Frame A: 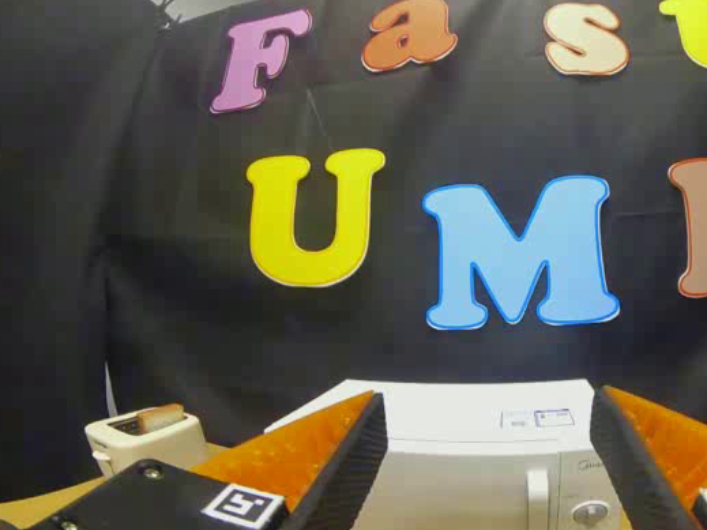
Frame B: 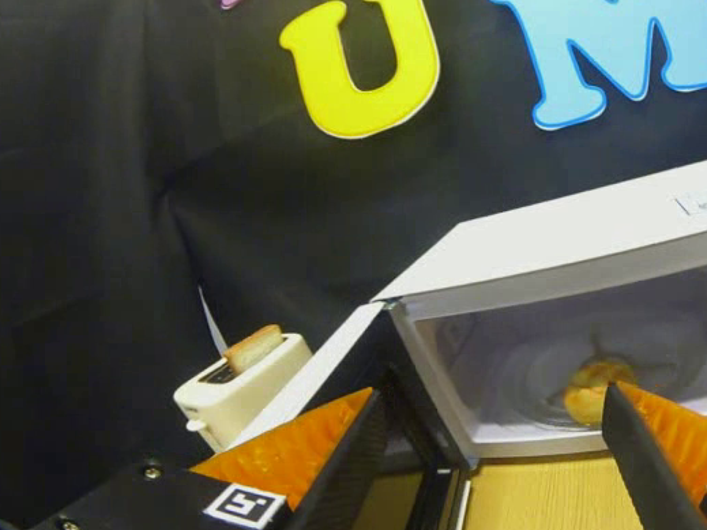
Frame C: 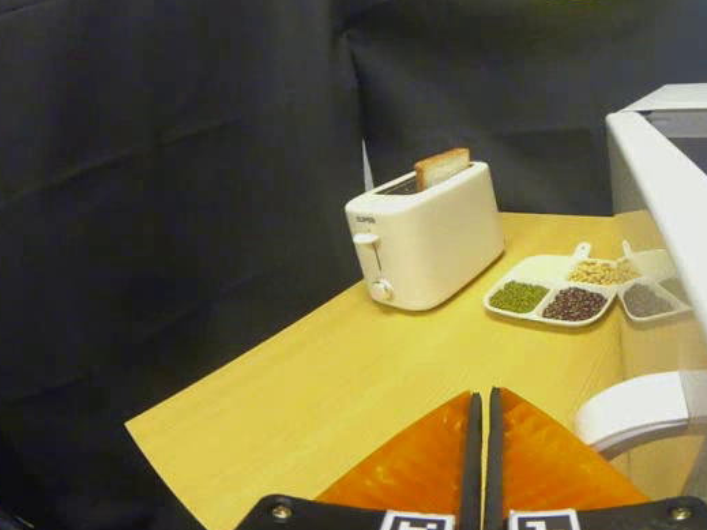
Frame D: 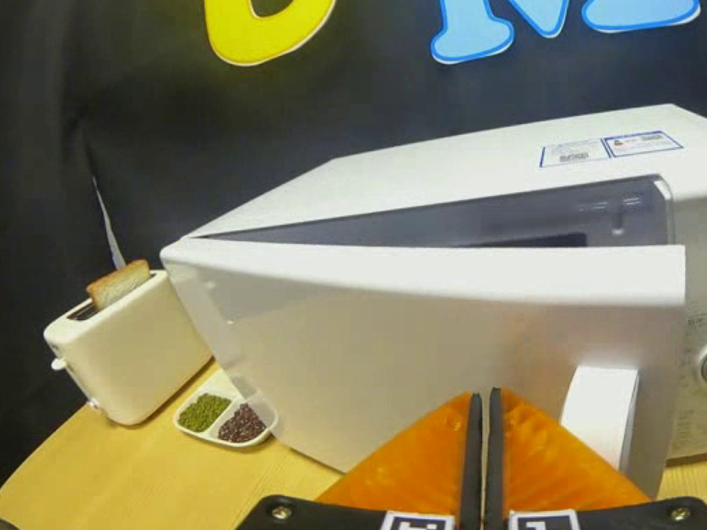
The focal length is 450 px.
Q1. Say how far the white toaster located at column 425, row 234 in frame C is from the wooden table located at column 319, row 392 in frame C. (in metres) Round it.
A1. 0.24 metres

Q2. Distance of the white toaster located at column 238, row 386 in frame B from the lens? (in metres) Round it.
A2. 0.51 metres

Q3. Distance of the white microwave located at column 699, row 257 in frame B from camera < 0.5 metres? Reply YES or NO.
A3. YES

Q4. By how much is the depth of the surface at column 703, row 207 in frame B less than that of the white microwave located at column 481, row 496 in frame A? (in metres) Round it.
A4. 0.14 metres

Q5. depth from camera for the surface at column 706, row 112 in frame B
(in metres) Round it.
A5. 0.43 metres

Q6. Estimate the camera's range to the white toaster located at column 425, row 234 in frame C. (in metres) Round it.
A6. 0.51 metres

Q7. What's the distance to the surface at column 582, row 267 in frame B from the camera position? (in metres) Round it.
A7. 0.26 metres

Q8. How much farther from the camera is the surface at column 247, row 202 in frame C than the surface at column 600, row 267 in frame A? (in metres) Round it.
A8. 0.17 metres

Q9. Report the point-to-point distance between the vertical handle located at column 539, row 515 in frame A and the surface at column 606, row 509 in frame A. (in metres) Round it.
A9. 0.07 metres

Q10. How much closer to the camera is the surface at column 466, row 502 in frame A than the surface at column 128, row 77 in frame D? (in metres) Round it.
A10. 0.34 metres

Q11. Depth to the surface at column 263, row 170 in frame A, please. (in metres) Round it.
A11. 0.95 metres

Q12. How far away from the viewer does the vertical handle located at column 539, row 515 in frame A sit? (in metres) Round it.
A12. 0.37 metres

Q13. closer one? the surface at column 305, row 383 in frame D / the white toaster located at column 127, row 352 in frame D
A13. the surface at column 305, row 383 in frame D

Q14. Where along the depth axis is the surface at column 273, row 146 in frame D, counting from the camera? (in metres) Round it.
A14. 0.68 metres

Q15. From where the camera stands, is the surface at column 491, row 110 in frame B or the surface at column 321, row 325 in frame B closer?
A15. the surface at column 491, row 110 in frame B

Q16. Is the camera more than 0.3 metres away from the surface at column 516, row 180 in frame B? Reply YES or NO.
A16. YES

